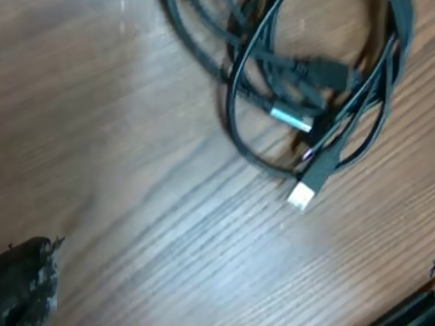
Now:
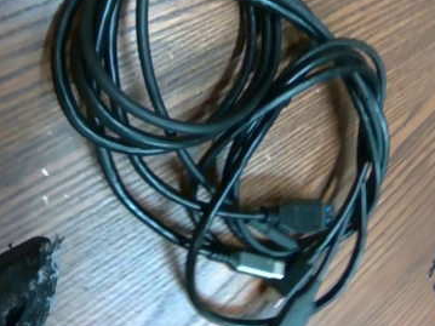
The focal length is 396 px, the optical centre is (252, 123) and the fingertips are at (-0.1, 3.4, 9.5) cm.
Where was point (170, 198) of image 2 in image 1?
[215, 33]
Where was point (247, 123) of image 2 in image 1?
out of view
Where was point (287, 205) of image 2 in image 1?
[316, 59]
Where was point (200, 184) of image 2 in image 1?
[242, 29]
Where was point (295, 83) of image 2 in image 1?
out of view
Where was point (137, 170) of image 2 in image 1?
[191, 3]
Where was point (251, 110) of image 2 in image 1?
out of view
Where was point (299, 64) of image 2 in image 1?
out of view
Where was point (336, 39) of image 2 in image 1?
out of view
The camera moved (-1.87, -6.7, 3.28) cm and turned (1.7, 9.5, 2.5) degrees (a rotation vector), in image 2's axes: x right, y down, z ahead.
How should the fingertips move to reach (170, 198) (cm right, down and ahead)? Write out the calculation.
In image 1: (215, 33)
Lens distortion: small
Without the rotation = (215, 33) rotated by (-1.7, -9.5, -2.5) degrees = (144, 46)
Disparity in y = 46 − 198 = -152 px
Pixels from centre = 46 − 123 = -77 px
Depth = (focal length × move down − pixels from centre × move ahead) / disparity = (396 × (-6.7) − (-77) × 3.28) / (-152) = (-2653.2 − (-252.56)) / (-152) = -2400.64 / (-152) = 15.8 cm
Right of the camera = (x − centre x) × depth / focal length = (170 − 252) × 15.8 / 396 = -3.3 cm
Down from the camera = (y − centre y) × depth / focal length = (198 − 123) × 15.8 / 396 = 3.0 cm
From the fingertips = (right, down, depth) − fingertips = (-3.3, 3.0, 15.8) − (-0.1, 3.4, 9.5) = (-3.2, -0.4, 6.3) cm
Would the fingertips close on that exact spot? no
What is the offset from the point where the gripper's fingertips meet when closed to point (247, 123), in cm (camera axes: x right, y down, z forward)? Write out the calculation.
In image 1: out of view, so can't triangulate
Estimated depth ≈ 15.3 cm
Right of the camera = (x − centre x) × depth / focal length = (247 − 252) × 15.3 / 396 = -0.2 cm
Down from the camera = (y − centre y) × depth / focal length = (123 − 123) × 15.3 / 396 = 0.0 cm
From the fingertips = (right, down, depth) − fingertips = (-0.2, 0.0, 15.3) − (-0.1, 3.4, 9.5) = (-0.1, -3.4, 5.8) cm
Would the fingertips close on that exact spot? no
